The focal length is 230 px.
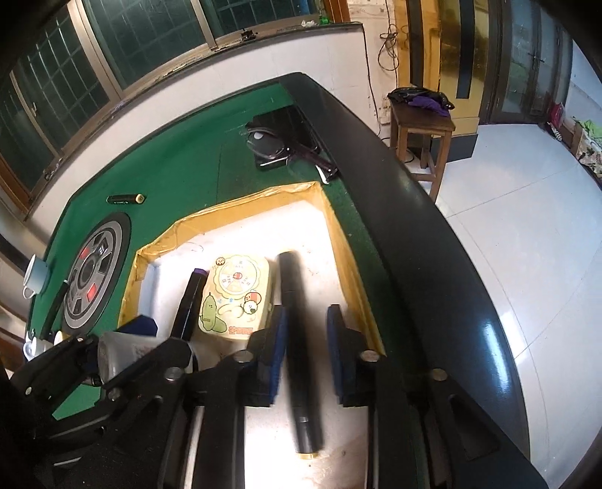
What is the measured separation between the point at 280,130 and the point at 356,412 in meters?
0.314

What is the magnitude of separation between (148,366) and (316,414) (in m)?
0.101

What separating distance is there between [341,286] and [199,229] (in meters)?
0.127

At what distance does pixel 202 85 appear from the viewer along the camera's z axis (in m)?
0.856

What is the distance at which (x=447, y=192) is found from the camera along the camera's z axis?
1088 mm

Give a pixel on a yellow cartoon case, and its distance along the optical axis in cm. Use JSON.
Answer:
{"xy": [235, 293], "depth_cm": 16.1}

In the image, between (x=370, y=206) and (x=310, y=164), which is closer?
(x=370, y=206)

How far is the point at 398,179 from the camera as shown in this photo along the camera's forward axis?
0.705 feet

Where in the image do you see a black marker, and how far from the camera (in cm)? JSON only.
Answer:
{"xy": [297, 339], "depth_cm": 14.3}

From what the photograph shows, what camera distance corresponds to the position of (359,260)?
178 millimetres

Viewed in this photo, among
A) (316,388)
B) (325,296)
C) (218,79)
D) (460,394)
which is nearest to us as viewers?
(460,394)

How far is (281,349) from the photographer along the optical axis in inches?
3.66

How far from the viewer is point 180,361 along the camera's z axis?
0.101 meters

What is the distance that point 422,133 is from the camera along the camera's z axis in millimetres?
767

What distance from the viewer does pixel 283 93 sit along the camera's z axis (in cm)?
40.3

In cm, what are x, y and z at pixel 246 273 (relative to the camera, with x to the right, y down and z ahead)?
(-4.1, 1.4, 16.8)

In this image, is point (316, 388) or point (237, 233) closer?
point (316, 388)

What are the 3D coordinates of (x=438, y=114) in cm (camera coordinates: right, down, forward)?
(60.5, -62.1, 75.3)

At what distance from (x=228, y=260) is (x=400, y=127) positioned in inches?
35.98
